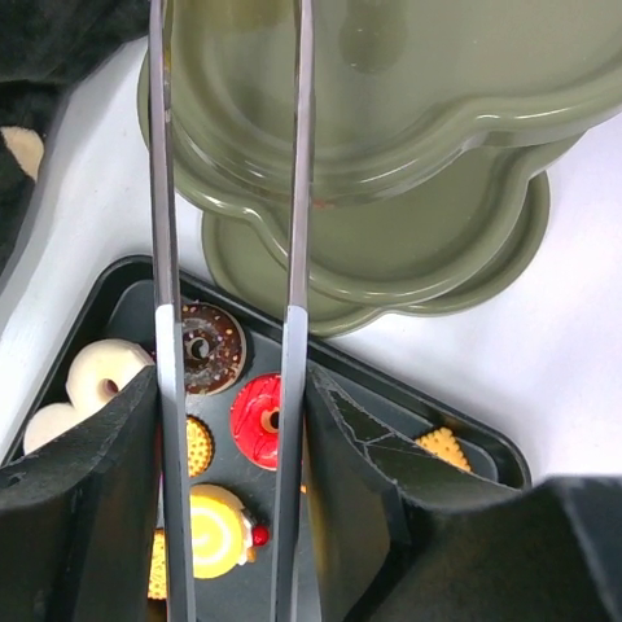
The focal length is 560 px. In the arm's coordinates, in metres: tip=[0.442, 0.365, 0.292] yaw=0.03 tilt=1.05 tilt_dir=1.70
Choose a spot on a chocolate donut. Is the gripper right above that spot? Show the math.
Chocolate donut: pixel (211, 329)
Where the gripper would land: (298, 390)
Offset right in the picture ≈ -0.060 m
Offset up in the picture ≈ 0.043 m
Picture right, in the arm's axes = (cos(yaw), sin(yaw)) = (cos(0.03), sin(0.03)) = (1.000, 0.030)
Picture up, in the arm's axes = (-sin(yaw), cos(yaw)) = (-0.030, 1.000)
Move = offset right × picture right + offset up × picture up = -0.060 × (1.000, 0.030) + 0.043 × (-0.030, 1.000) = (-0.061, 0.041) m
Target = tip + move = (0.442, 0.365) + (-0.061, 0.041) = (0.381, 0.406) m
Length of the move = √((-0.061)² + 0.041²) = 0.073 m
Lined up (within 0.02 m)? 0.073 ≥ 0.02, so no
